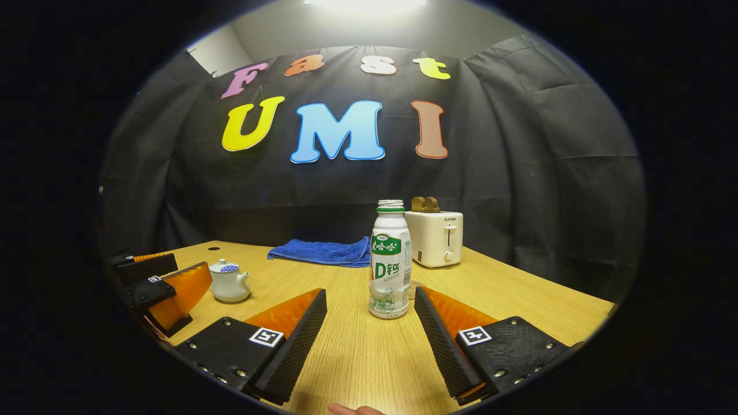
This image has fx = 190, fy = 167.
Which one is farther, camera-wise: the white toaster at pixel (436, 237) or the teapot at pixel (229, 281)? white toaster
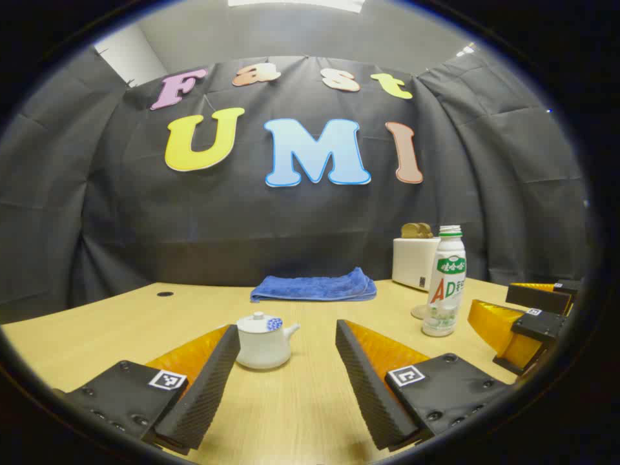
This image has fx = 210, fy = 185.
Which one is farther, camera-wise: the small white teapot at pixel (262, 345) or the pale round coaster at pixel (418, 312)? pale round coaster
